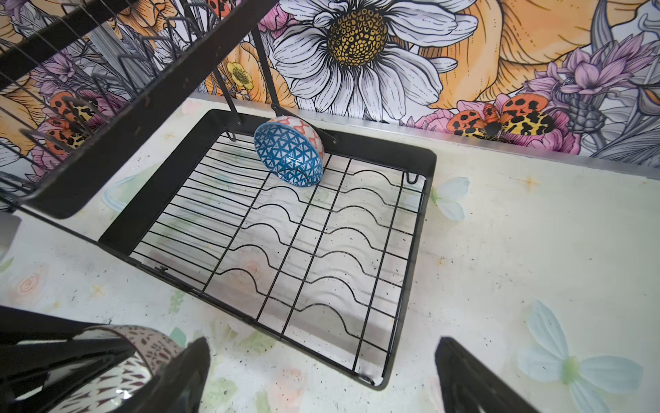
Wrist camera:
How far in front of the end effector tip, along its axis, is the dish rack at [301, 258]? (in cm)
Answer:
21.2cm
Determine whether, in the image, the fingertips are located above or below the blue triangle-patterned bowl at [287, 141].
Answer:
below
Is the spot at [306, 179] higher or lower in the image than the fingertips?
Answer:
higher
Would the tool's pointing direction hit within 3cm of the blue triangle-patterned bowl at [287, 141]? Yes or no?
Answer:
no
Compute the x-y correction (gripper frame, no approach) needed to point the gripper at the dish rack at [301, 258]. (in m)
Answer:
0.029m to the left, 0.111m down
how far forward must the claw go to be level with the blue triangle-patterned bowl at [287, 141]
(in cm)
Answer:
34.0cm
